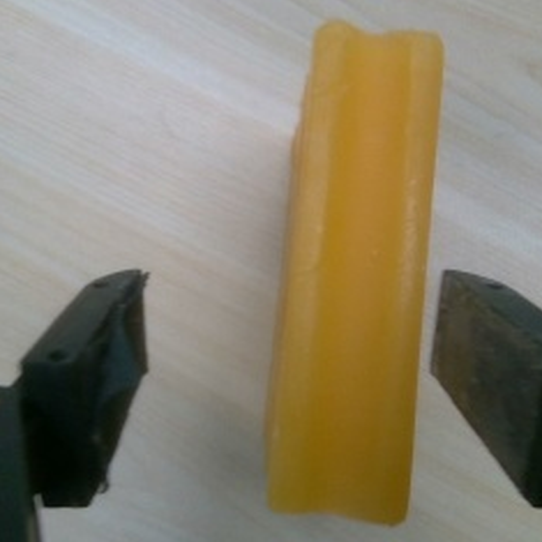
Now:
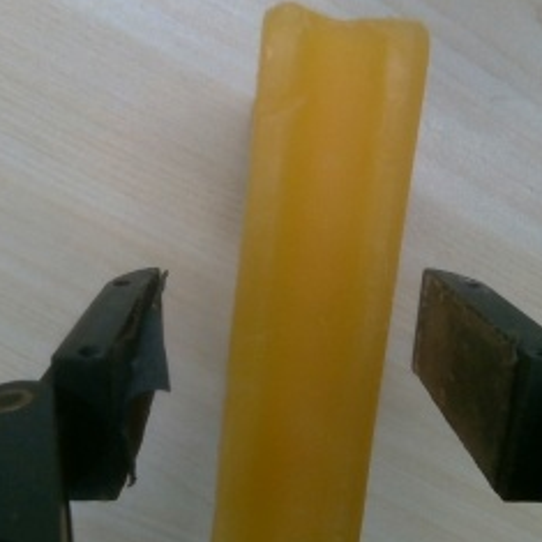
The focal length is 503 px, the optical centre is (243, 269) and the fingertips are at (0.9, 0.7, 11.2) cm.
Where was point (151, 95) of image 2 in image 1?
[205, 134]
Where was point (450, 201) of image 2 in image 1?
[465, 219]
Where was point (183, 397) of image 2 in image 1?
[228, 405]
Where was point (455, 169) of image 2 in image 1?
[467, 192]
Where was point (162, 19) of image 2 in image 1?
[215, 75]
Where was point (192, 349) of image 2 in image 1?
[236, 356]
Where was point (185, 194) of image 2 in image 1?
[234, 216]
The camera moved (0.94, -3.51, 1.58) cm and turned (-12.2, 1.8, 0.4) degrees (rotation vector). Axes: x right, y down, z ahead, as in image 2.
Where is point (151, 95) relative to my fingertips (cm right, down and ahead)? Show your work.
Same point in image 1: (205, 134)
Lens distortion: small
Without the rotation = (205, 134) rotated by (12.2, -1.8, -0.4) degrees = (184, 10)
Parallax in y = 10 - 95 = -85 px
Pixels from centre = 10 - 269 = -259 px
Depth = (focal length · move down - pixels from centre · move ahead) / parallax = (503 · (-3.51) - (-259) · 1.58) / (-85) = (-1765.53 - (-409.22)) / (-85) = -1356.31 / (-85) = 16.0 cm
Right of the camera = (x - centre x) · depth / focal length = (151 - 243) · 16.0 / 503 = -2.9 cm
Down from the camera = (y - centre y) · depth / focal length = (95 - 269) · 16.0 / 503 = -5.5 cm
From the fingertips = (right, down, depth) - fingertips = (-2.9, -5.5, 16.0) - (0.9, 0.7, 11.2) = (-3.8, -6.2, 4.8) cm
Would the fingertips close on that exact spot? no
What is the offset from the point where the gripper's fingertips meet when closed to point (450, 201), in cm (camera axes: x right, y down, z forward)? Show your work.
Same point in image 1: (465, 219)
Lens distortion: small
Without the rotation = (465, 219) rotated by (12.2, -1.8, -0.4) degrees = (455, 107)
Parallax in y = 107 - 201 = -94 px
Pixels from centre = 107 - 269 = -162 px
Depth = (focal length · move down - pixels from centre · move ahead) / parallax = (503 · (-3.51) - (-162) · 1.58) / (-94) = (-1765.53 - (-255.96)) / (-94) = -1509.57 / (-94) = 16.1 cm
Right of the camera = (x - centre x) · depth / focal length = (450 - 243) · 16.1 / 503 = 6.6 cm
Down from the camera = (y - centre y) · depth / focal length = (201 - 269) · 16.1 / 503 = -2.2 cm
From the fingertips = (right, down, depth) - fingertips = (6.6, -2.2, 16.1) - (0.9, 0.7, 11.2) = (5.7, -2.9, 4.9) cm
Would the fingertips close on that exact spot? no
